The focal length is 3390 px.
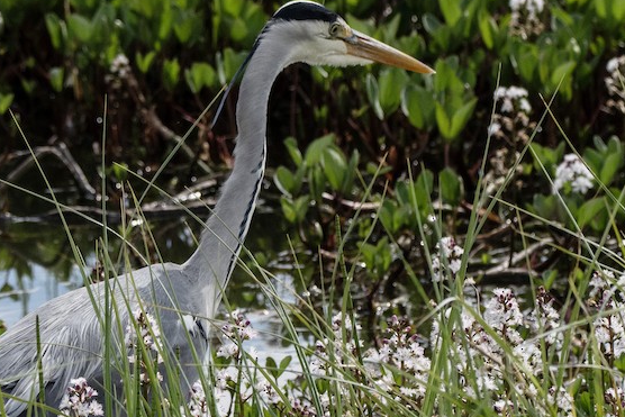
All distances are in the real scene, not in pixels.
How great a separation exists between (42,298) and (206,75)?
166 centimetres

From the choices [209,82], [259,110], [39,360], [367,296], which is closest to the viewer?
[39,360]

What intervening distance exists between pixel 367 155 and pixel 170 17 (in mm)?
1037

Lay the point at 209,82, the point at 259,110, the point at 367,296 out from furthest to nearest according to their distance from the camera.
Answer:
the point at 209,82, the point at 367,296, the point at 259,110

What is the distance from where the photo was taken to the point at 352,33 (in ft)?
30.8

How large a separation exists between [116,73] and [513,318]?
18.8 ft

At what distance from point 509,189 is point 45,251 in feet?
5.43

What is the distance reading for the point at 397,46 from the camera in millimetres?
12385

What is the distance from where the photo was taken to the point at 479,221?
23.1 ft

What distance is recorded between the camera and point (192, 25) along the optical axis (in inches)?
505

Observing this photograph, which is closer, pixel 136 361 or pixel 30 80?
pixel 136 361

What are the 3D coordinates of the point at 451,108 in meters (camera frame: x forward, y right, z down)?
(11.42, 0.47, -0.34)

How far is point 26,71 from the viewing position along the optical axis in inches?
549

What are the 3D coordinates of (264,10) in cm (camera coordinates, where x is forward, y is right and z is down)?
(1348, -19, -79)

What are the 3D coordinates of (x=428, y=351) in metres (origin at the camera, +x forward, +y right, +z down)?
(9.73, 0.33, 0.41)

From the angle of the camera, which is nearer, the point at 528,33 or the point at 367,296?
the point at 367,296

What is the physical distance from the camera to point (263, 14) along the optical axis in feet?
43.2

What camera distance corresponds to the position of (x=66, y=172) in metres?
13.1

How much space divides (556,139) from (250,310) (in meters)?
1.79

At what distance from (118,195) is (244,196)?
4.03 meters

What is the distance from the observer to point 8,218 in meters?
12.4

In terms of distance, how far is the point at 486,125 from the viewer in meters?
12.2
